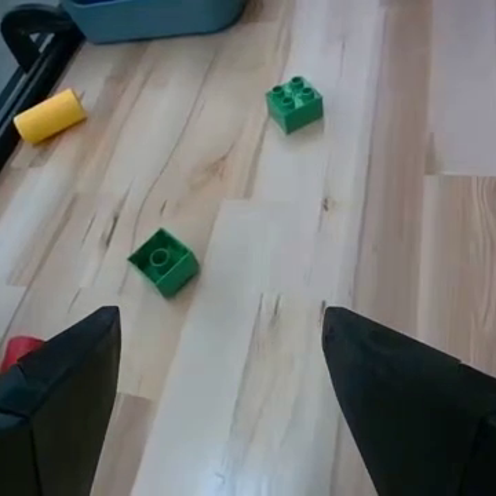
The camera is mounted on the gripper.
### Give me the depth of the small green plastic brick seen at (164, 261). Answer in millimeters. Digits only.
297

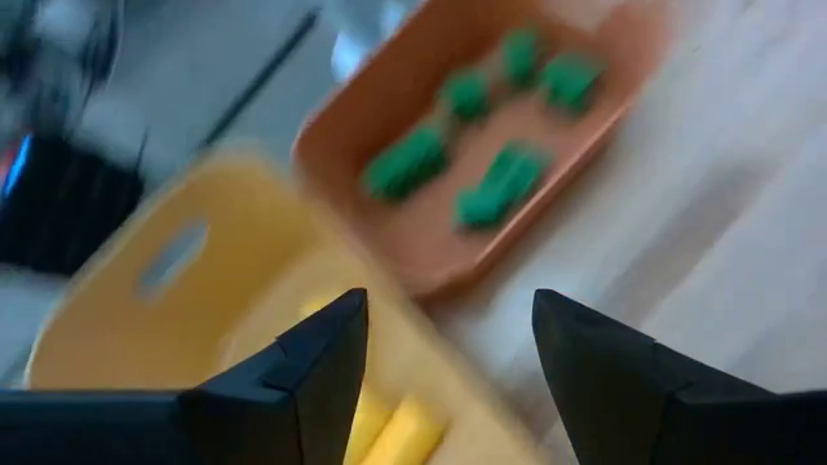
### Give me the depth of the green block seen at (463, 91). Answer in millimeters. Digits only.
307

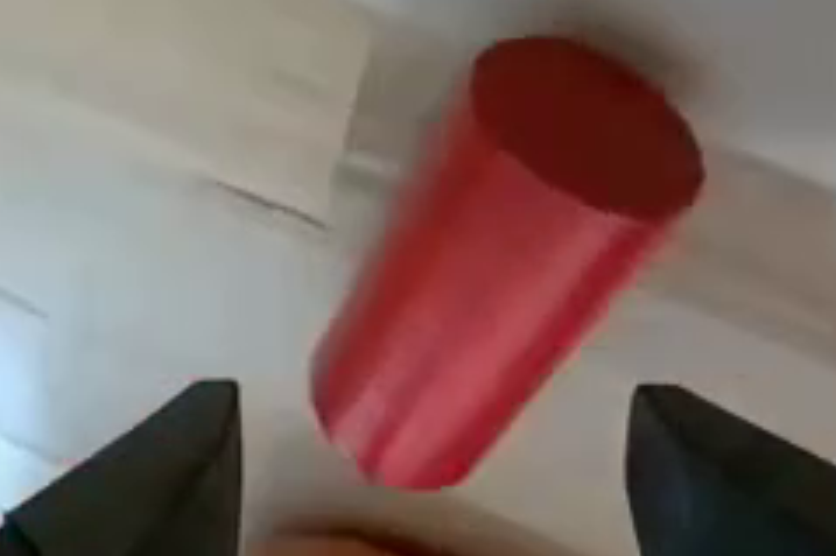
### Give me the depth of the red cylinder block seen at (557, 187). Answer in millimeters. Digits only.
119

